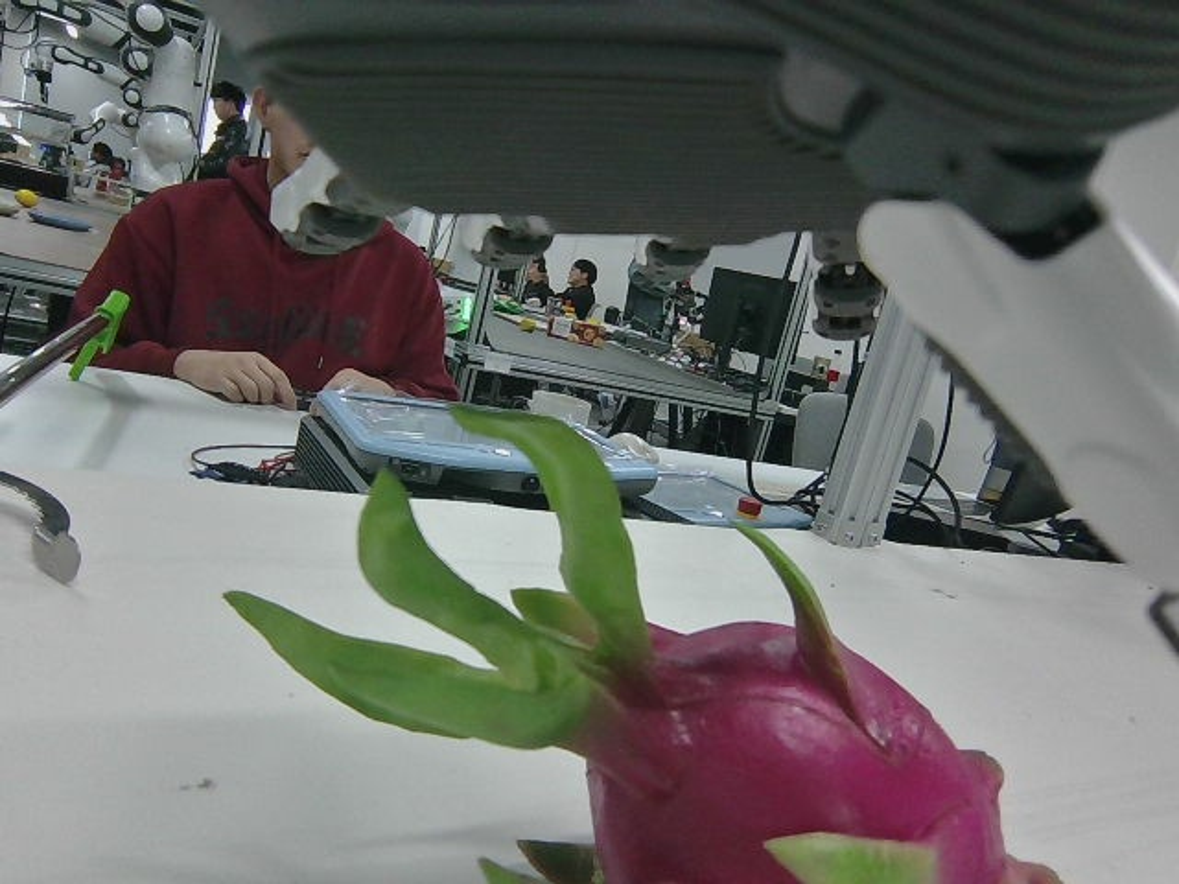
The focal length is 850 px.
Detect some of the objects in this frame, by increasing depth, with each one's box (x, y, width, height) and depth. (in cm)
1. pink dragon fruit: [227, 409, 830, 475]; 20.1 cm
2. metal rod: [0, 313, 109, 94]; 65.3 cm
3. blue and black device: [295, 390, 363, 107]; 73.7 cm
4. metal rod: [812, 297, 124, 250]; 77.8 cm

